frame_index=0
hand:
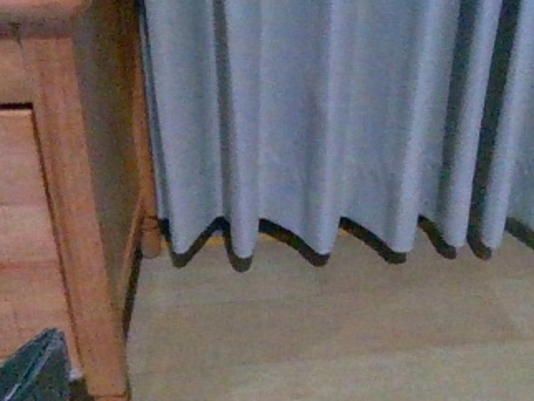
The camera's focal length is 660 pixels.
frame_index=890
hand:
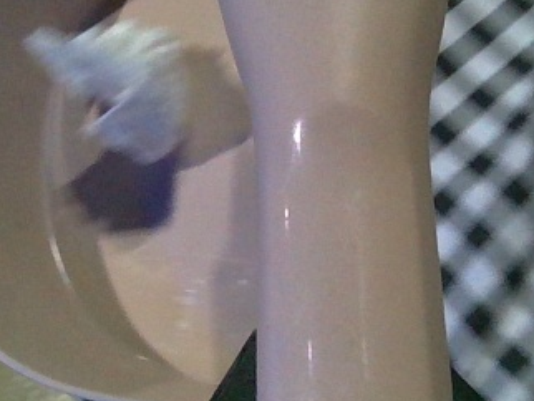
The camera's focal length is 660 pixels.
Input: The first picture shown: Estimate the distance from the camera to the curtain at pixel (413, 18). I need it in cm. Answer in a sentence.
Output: That's 80.7 cm.
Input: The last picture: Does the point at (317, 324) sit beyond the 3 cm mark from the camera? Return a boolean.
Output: True
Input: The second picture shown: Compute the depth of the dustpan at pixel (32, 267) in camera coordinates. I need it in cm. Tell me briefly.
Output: Around 23.1 cm.
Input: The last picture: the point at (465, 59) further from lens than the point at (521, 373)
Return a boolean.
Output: True
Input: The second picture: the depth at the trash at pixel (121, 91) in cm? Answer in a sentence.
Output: That's 21.3 cm.
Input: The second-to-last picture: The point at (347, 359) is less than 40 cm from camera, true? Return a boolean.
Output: False
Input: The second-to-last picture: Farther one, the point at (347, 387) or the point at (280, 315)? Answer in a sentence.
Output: The point at (280, 315) sits farther back.
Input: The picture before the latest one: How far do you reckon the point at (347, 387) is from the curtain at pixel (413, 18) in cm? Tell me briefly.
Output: roughly 46.5 cm
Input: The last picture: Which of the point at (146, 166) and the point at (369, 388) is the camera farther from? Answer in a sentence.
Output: The point at (146, 166) sits farther back.
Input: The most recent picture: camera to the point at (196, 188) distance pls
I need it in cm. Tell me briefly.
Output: 23.2 cm or so.
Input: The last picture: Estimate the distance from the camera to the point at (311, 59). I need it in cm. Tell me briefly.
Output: Close to 8.7 cm.
